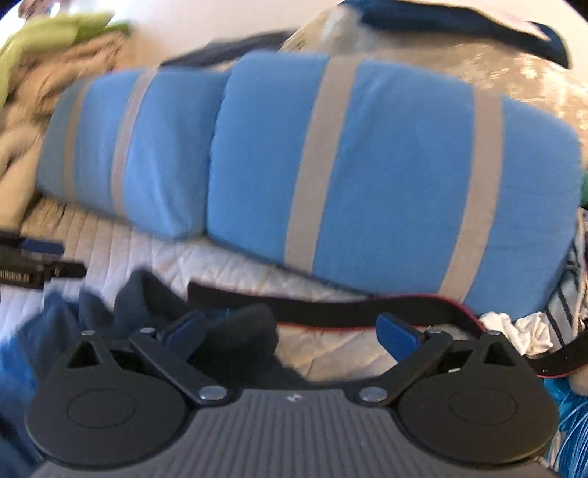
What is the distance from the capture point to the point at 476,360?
0.063 m

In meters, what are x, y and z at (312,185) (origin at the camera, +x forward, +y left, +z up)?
(0.359, -0.028, 0.084)

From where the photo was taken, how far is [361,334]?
0.324m

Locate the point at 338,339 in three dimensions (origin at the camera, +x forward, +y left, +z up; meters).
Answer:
(0.319, -0.058, -0.112)

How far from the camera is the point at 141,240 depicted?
0.484 metres

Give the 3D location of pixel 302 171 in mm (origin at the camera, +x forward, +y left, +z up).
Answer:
(360, -15, 103)

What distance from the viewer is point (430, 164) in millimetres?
297

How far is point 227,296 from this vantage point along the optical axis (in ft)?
1.220

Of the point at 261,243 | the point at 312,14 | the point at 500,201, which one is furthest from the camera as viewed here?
the point at 312,14

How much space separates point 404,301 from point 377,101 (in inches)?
10.46

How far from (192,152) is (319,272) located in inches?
11.52

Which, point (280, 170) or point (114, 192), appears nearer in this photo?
point (280, 170)

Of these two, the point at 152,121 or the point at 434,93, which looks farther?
the point at 152,121

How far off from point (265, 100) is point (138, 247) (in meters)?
0.349

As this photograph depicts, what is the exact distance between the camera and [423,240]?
1.053ft

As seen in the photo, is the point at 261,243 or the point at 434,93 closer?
the point at 434,93

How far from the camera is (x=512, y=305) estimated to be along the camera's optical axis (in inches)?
11.43

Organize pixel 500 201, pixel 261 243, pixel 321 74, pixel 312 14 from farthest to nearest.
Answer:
pixel 312 14 → pixel 261 243 → pixel 321 74 → pixel 500 201

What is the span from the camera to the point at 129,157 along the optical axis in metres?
0.441

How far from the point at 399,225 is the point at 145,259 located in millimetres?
416

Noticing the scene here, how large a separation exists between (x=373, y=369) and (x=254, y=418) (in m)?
0.274

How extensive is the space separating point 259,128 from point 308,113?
0.078m

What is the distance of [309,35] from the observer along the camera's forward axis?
397 mm
